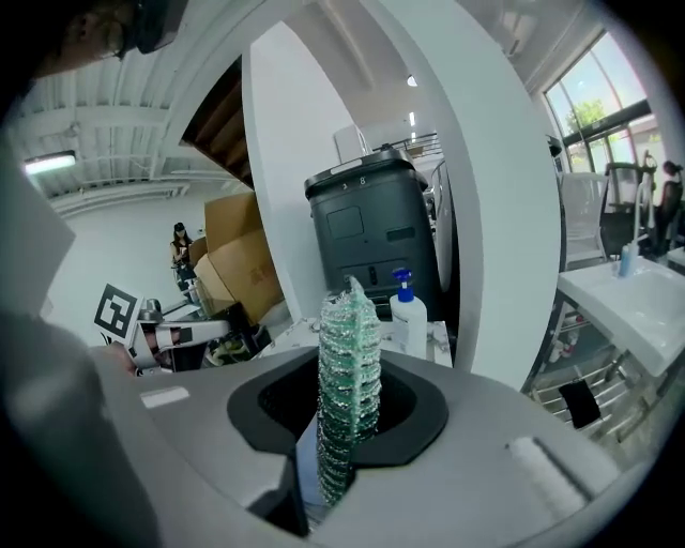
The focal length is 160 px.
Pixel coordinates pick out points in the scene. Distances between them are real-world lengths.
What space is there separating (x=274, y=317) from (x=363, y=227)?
822 millimetres

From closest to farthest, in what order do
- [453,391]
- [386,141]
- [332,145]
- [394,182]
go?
1. [453,391]
2. [394,182]
3. [332,145]
4. [386,141]

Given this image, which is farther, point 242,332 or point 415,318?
point 242,332

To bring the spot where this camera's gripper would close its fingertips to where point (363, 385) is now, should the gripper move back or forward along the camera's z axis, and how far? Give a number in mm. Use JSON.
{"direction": "back", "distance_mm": 40}

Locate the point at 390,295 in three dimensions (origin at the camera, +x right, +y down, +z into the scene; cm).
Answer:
(20.2, 12.6, 68.7)

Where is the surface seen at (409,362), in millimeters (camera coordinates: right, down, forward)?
(35, 51, 76)

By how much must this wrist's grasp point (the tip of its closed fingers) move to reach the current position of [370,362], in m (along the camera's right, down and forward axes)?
(0.020, -0.006, -0.035)

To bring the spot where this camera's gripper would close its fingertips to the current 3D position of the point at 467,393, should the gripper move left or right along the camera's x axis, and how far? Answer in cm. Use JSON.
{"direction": "right", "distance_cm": 5.5}

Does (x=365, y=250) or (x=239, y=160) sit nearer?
(x=365, y=250)

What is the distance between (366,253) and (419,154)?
17.944 feet

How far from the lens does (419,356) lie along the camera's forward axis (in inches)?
10.99

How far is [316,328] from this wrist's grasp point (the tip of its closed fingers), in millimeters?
422

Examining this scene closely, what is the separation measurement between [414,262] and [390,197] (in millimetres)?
281

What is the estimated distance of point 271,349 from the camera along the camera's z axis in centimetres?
38.8

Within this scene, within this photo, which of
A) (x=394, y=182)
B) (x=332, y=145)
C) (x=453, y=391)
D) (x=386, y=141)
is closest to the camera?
(x=453, y=391)

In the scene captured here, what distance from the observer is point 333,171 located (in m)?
0.576

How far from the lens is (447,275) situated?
820 millimetres

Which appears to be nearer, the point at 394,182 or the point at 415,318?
the point at 415,318

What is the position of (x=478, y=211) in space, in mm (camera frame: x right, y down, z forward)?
(265, -110, 254)

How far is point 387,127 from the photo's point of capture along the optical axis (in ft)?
13.541

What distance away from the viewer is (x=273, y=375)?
64 mm

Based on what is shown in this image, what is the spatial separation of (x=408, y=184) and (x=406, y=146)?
17.630 feet

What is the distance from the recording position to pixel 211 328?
7.35 inches

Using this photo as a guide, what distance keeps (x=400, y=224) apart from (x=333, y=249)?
31.4 cm

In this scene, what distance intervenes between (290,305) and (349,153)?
63.54 inches

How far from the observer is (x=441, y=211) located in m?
0.805

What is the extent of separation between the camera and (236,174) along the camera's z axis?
1.844 metres
